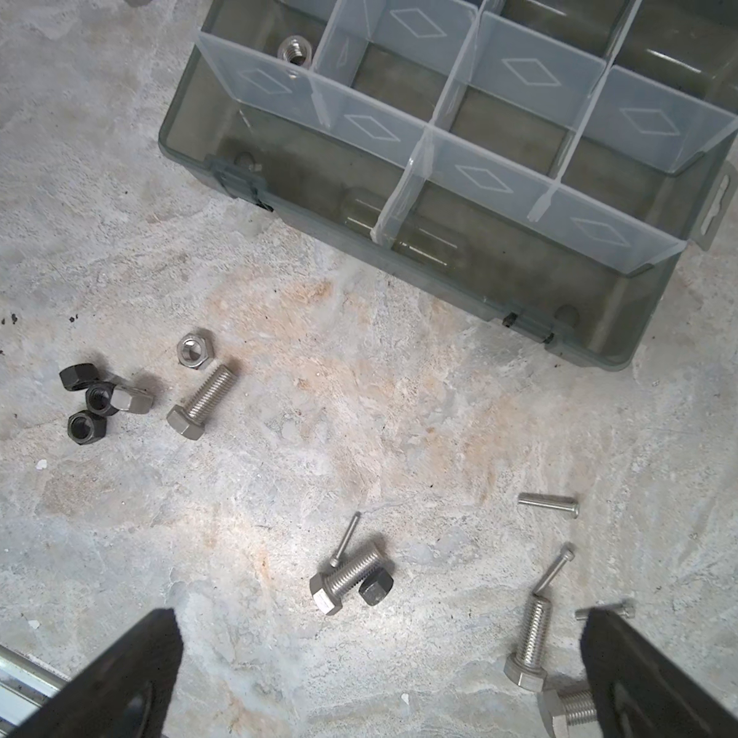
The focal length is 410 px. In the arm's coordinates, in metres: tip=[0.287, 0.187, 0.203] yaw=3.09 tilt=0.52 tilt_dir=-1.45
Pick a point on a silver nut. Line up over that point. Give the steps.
Silver nut: at (179, 421)
Going straight down, the gripper lands at: (400, 487)
Gap right in the picture ≈ -0.144 m
Gap up in the picture ≈ 0.044 m
Picture right, in the arm's axes = (cos(yaw), sin(yaw)) = (cos(3.09), sin(3.09)) = (-0.999, 0.052)
Picture up, in the arm's axes = (-sin(yaw), cos(yaw)) = (-0.052, -0.999)
Move = gap right * picture right + gap up * picture up = -0.144 * (-0.999, 0.052) + 0.044 * (-0.052, -0.999) = (0.142, -0.051) m
New position = tip + move = (0.287, 0.187) + (0.142, -0.051) = (0.429, 0.136) m
Distance to move = sqrt(0.142^2 + (-0.051)^2) = 0.151 m
Lined up before moving (within 0.02 m)? 0.151 >= 0.02, so no
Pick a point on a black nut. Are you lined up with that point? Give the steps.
Black nut: at (85, 424)
Going straight down, the gripper lands at: (400, 487)
Gap right in the picture ≈ -0.227 m
Gap up in the picture ≈ 0.042 m
Picture right, in the arm's axes = (cos(yaw), sin(yaw)) = (cos(3.09), sin(3.09)) = (-0.999, 0.052)
Picture up, in the arm's axes = (-sin(yaw), cos(yaw)) = (-0.052, -0.999)
Move = gap right * picture right + gap up * picture up = -0.227 * (-0.999, 0.052) + 0.042 * (-0.052, -0.999) = (0.225, -0.054) m
New position = tip + move = (0.287, 0.187) + (0.225, -0.054) = (0.512, 0.133) m
Distance to move = sqrt(0.225^2 + (-0.054)^2) = 0.231 m
Lined up (within 0.02 m)? 0.231 >= 0.02, so no
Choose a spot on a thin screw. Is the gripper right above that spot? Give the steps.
Thin screw: at (540, 500)
Going straight down, the gripper lands at: (400, 487)
Gap right in the picture ≈ 0.091 m
Gap up in the picture ≈ -0.005 m
Picture right, in the arm's axes = (cos(yaw), sin(yaw)) = (cos(3.09), sin(3.09)) = (-0.999, 0.052)
Picture up, in the arm's axes = (-sin(yaw), cos(yaw)) = (-0.052, -0.999)
Move = gap right * picture right + gap up * picture up = 0.091 * (-0.999, 0.052) + (-0.005) * (-0.052, -0.999) = (-0.091, 0.010) m
New position = tip + move = (0.287, 0.187) + (-0.091, 0.010) = (0.196, 0.197) m
Distance to move = sqrt((-0.091)^2 + 0.010^2) = 0.092 m
Lined up (within 0.02 m)? 0.092 >= 0.02, so no
